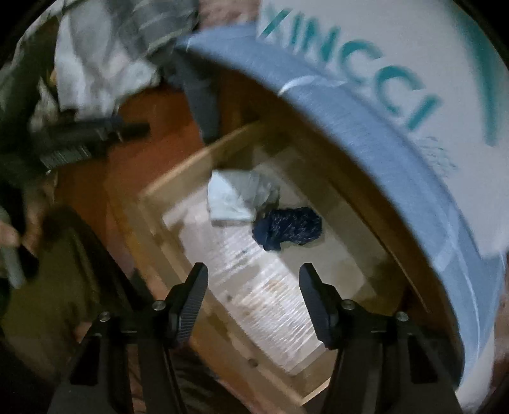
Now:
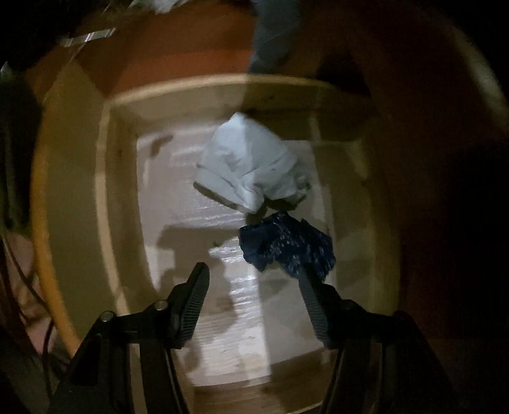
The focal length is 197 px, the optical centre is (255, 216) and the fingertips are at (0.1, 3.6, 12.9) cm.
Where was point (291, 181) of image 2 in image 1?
[263, 190]
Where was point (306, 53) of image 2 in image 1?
[230, 115]
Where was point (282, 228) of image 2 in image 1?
[274, 215]
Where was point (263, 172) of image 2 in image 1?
[245, 193]
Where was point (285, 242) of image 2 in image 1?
[279, 220]
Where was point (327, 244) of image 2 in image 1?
[308, 211]
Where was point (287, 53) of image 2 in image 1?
[219, 120]
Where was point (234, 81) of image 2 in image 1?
[202, 155]
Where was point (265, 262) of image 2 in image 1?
[277, 242]
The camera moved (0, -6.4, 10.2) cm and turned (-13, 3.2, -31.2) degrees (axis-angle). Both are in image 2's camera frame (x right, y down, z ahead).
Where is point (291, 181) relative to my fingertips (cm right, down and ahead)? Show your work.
In image 1: (263, 190)
Lens distortion: small
With the camera's turn undone = (263, 190) rotated by (13, -3.2, 31.2) degrees = (278, 150)
Shift in y = 150 - 181 = -31 px
Pixels from centre = 150 - 216 = -66 px
Depth = (focal length × move down - pixels from centre × move ahead) / shift = (197 × (-6.4) - (-66) × 10.2) / (-31) = (-1260.8 - (-673.2)) / (-31) = -587.6 / (-31) = 19.0 cm
Right of the camera = (x - centre x) × depth / focal length = (291 - 255) × 19.0 / 197 = 3.5 cm
Down from the camera = (y - centre y) × depth / focal length = (181 - 216) × 19.0 / 197 = -3.4 cm
From the fingertips = (right, down, depth) - fingertips = (3.5, -3.4, 19.0) - (0.1, 3.6, 12.9) = (3.4, -7.0, 6.1) cm
Between the fingers? no
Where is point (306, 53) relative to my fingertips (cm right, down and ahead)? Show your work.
In image 1: (230, 115)
Lens distortion: too large to triangulate
Estimated depth ≈ 13.7 cm
Right of the camera ≈ 4.9 cm
Down from the camera ≈ -15.6 cm
From the fingertips = (right, down, depth) - fingertips = (4.9, -15.6, 13.7) - (0.1, 3.6, 12.9) = (4.8, -19.2, 0.8) cm
Between the fingers? no
